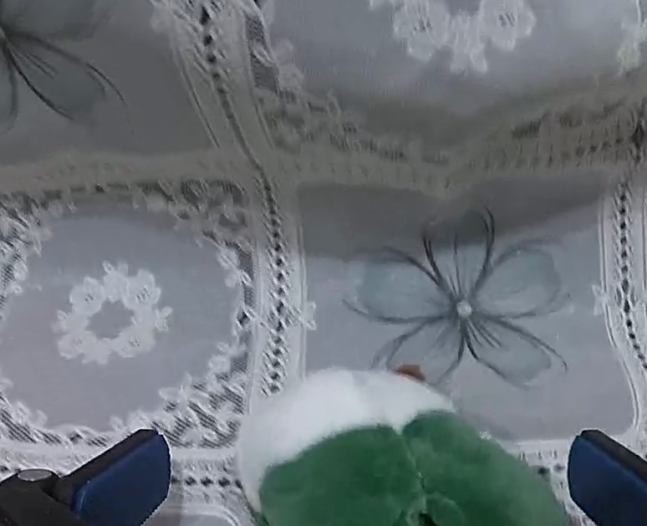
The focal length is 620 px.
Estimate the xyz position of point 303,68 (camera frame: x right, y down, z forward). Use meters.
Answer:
(-0.006, -0.048, 0.150)

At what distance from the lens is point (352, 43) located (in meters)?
0.15

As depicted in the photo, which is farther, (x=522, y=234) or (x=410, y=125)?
(x=522, y=234)

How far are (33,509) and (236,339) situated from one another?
0.12 m

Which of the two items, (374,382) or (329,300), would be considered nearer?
(374,382)

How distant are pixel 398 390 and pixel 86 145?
0.396 ft

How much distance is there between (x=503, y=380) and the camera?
0.19 meters

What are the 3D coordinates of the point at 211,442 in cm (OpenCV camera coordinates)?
(-3.4, 5.3, 17.9)

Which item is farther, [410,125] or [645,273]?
[645,273]

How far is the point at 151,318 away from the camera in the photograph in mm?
209

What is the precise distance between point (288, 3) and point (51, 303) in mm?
138

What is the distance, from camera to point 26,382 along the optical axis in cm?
19.1

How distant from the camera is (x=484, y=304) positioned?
20.7cm

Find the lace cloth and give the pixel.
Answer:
(452,98)

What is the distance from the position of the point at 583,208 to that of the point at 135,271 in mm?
158

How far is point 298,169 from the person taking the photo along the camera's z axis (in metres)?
0.18

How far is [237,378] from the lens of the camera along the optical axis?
0.19 m

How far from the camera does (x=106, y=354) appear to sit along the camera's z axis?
20.0cm
